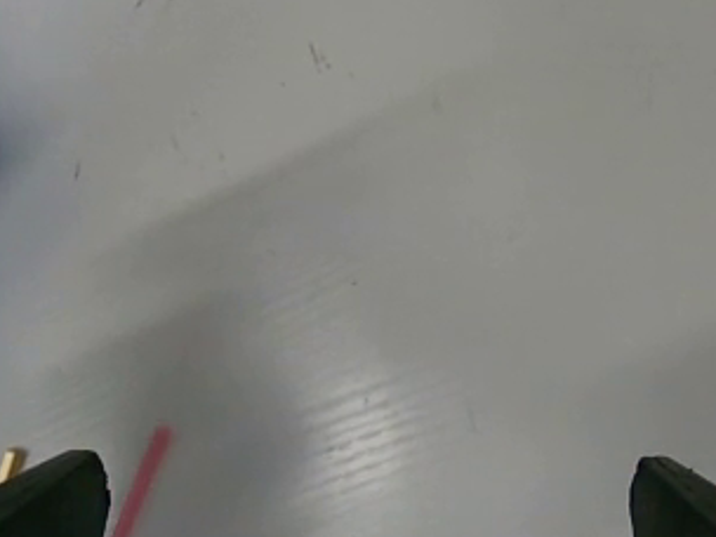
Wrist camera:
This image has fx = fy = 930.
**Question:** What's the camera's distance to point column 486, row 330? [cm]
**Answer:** About 36.0cm.

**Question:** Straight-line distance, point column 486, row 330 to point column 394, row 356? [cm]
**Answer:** About 3.8cm.

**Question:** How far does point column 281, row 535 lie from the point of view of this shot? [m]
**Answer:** About 0.371m.

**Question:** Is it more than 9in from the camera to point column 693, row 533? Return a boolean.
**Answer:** False

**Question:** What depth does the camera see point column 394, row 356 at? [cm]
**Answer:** About 36.8cm.

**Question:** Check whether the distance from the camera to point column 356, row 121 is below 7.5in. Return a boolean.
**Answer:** False

